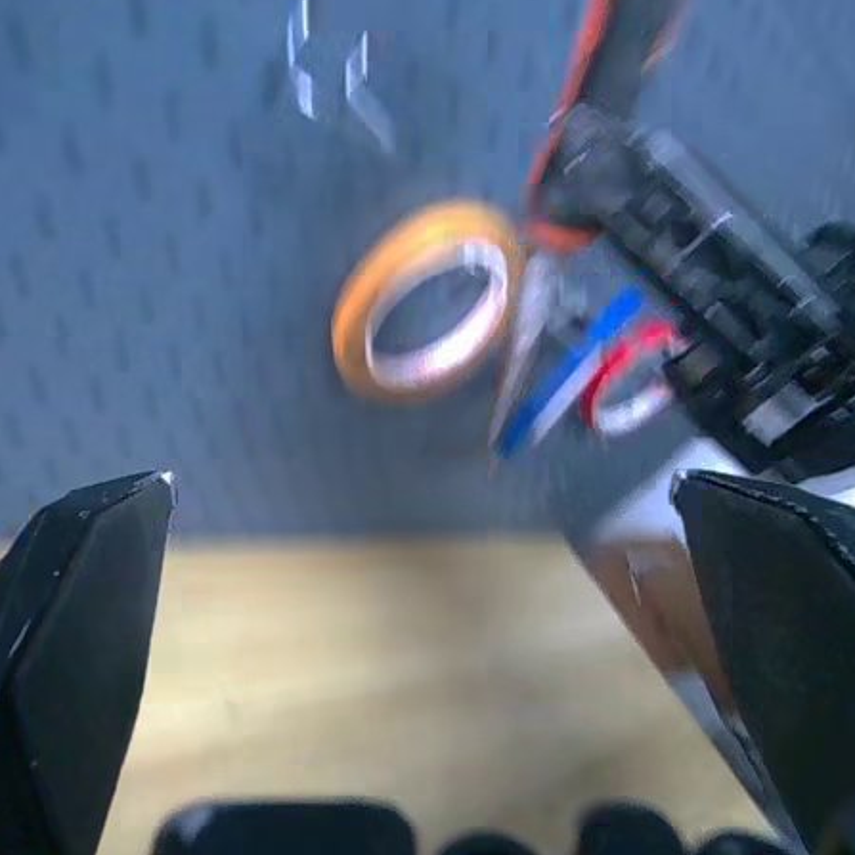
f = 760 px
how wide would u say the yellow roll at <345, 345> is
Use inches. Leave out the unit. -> 4.5
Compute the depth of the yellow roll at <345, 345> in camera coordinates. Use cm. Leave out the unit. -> 36.2
